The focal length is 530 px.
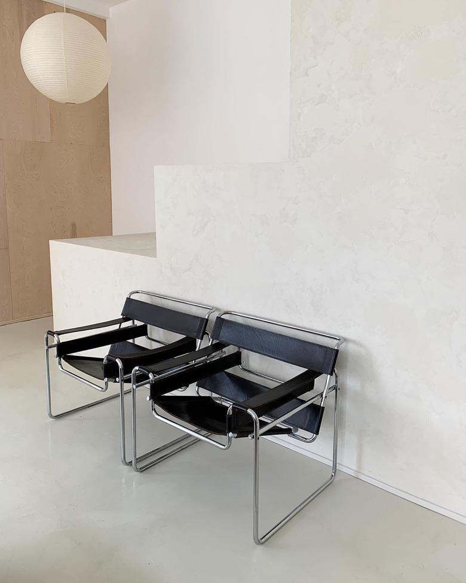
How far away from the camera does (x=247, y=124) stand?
173 inches

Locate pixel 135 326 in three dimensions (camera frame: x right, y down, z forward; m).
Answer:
(-0.60, 0.21, 3.31)

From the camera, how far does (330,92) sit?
2305 millimetres

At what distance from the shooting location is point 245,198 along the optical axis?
2.67 meters

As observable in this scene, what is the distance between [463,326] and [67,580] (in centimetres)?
170

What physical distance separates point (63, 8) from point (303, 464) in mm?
4800

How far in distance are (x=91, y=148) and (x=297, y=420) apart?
411 centimetres

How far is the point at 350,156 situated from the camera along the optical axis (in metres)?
2.27

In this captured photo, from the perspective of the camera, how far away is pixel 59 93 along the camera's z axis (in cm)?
367

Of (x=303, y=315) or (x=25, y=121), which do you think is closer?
(x=303, y=315)

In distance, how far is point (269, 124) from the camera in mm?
4219

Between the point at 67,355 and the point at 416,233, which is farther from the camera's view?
the point at 67,355

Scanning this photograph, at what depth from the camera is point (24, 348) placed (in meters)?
4.31

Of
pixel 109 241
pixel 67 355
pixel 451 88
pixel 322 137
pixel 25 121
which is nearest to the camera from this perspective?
pixel 451 88

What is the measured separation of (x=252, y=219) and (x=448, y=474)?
144 centimetres

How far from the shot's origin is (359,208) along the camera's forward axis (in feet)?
7.47

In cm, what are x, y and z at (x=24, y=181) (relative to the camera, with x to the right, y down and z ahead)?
(-196, -103, 503)

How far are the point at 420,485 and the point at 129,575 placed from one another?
123cm

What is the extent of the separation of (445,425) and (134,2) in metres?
4.79

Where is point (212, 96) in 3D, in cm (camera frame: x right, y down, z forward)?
(-17, -168, 460)

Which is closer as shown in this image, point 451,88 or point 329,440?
point 451,88

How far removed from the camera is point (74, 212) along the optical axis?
215 inches

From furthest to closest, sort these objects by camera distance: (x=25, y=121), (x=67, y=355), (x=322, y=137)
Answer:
(x=25, y=121)
(x=67, y=355)
(x=322, y=137)
